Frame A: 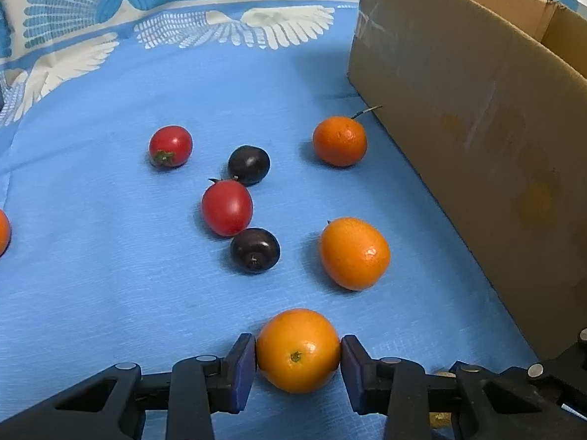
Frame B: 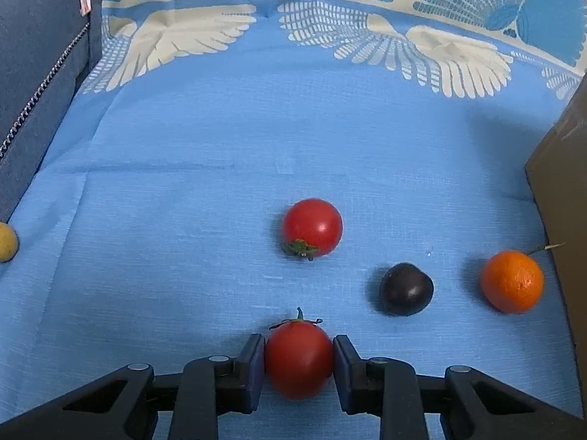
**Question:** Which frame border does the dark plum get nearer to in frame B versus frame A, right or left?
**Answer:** Right.

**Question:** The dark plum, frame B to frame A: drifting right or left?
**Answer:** Left.

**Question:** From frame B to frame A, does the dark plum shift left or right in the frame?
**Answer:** Left.

